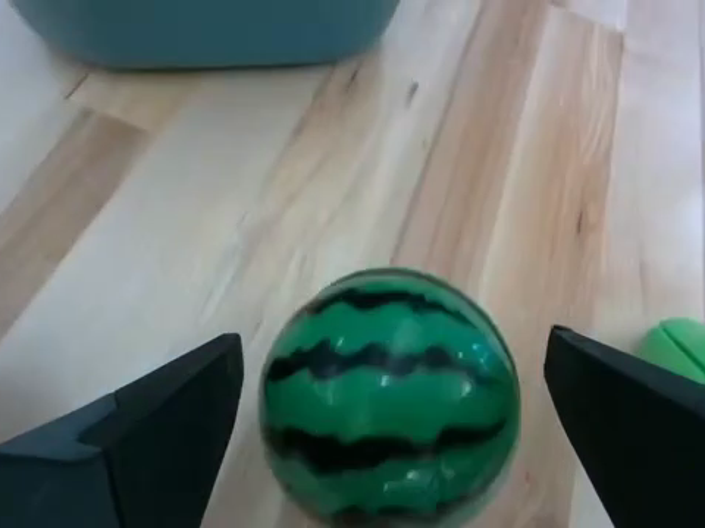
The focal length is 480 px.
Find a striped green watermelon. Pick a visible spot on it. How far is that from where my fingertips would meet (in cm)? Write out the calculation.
Where the fingertips would meet: pixel (390, 352), depth ≈ 11.0 cm
Striped green watermelon: pixel (391, 389), depth ≈ 8.8 cm
Ahead = object depth − fingertip depth = 8.8 − 11.0 = -2.2 cm
Right of the fingertips ≈ -0.2 cm
Down from the fingertips ≈ 0.3 cm
Straight-line distance = √(ahead² + right² + down²) = √((-2.2)² + (-0.2)² + 0.3²) = 2.2 cm
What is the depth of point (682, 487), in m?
0.07
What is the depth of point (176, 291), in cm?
15.3
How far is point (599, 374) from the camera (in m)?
0.09
